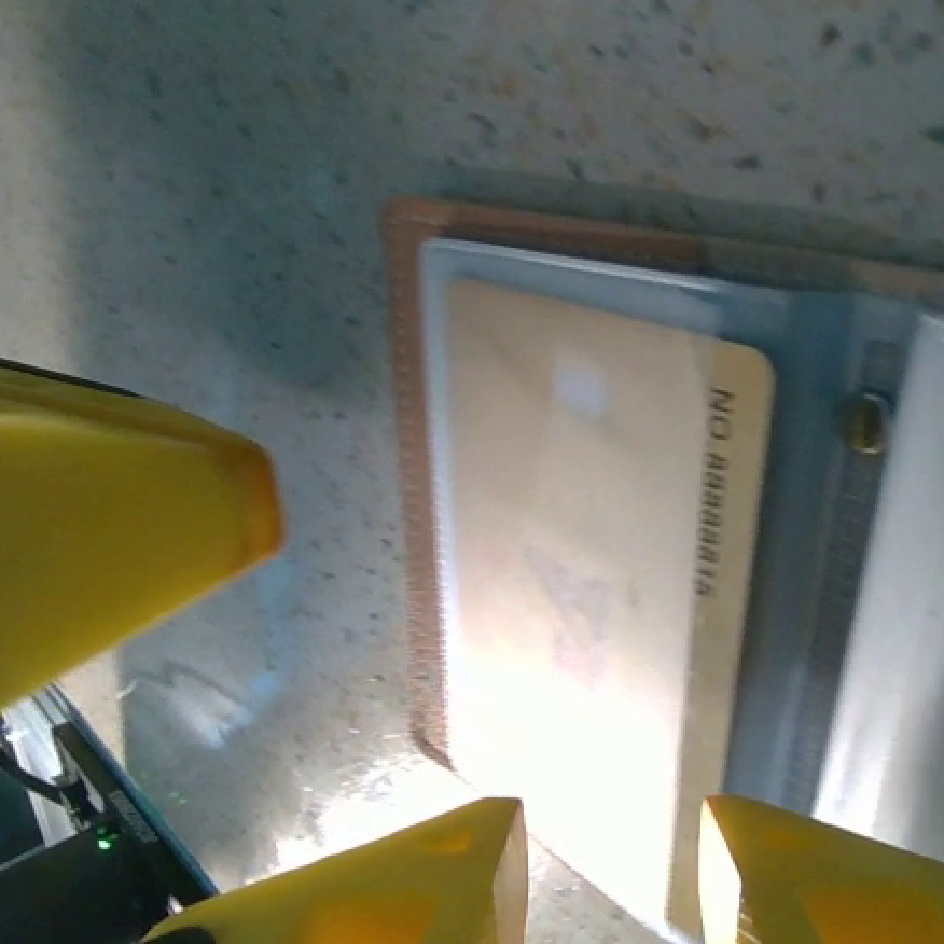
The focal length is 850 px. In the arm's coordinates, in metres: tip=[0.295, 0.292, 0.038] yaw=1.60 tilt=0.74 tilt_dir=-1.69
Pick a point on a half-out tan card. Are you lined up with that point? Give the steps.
Half-out tan card: pixel (600, 436)
Where the gripper would land if lowered vertically: (722, 754)
Error right in the picture ≈ -0.020 m
Error up in the picture ≈ 0.039 m
Picture right, in the arm's axes = (cos(yaw), sin(yaw)) = (cos(1.60), sin(1.60)) = (-0.029, 1.000)
Picture up, in the arm's axes = (-sin(yaw), cos(yaw)) = (-1.000, -0.029)
Move = error right × picture right + error up × picture up = -0.020 × (-0.029, 1.000) + 0.039 × (-1.000, -0.029) = (-0.038, -0.021) m
Target = tip + move = (0.295, 0.292) + (-0.038, -0.021) = (0.257, 0.271) m
Distance to move = √((-0.038)² + (-0.021)²) = 0.043 m
Lined up (within 0.02 m)? 0.043 ≥ 0.02, so no
